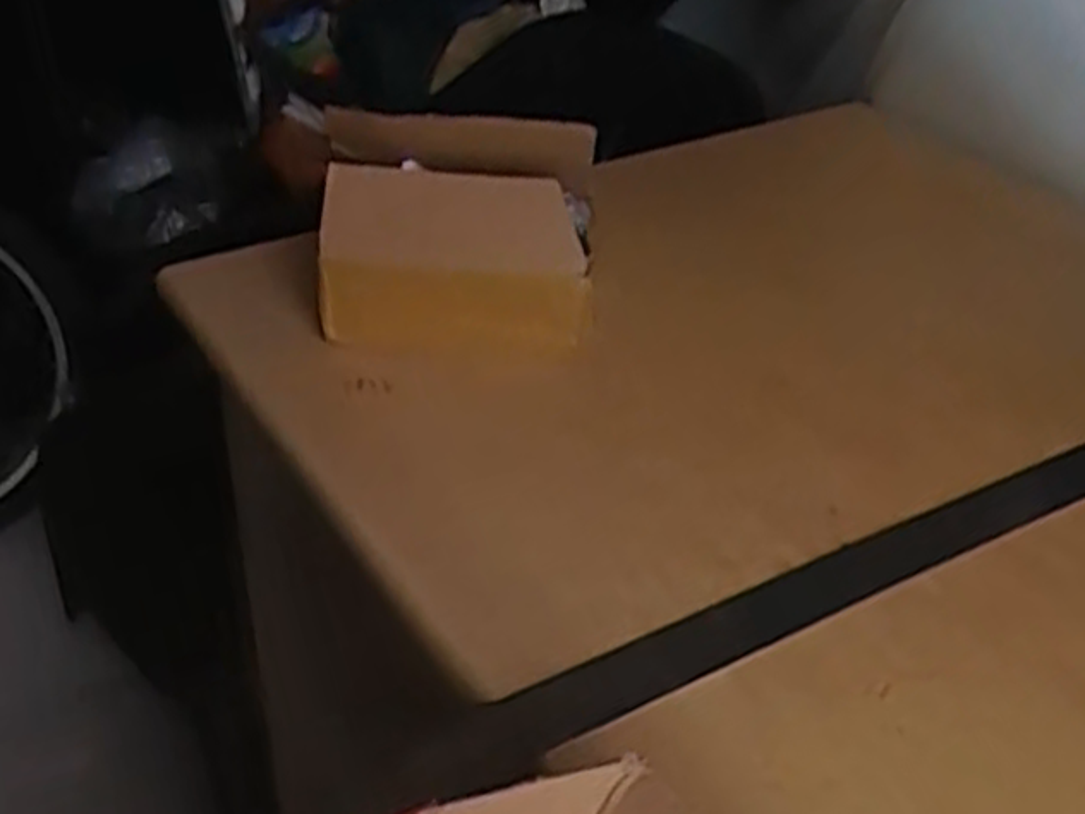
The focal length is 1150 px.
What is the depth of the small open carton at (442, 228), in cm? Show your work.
Opposite edges: (320, 224), (587, 224)
True size ≈ 13.9 cm
Size in pixels = 587 − 320 = 267 px
Depth = focal length × true size ÷ size in pixels = 1150 × 13.9 ÷ 267 = 59.9 cm
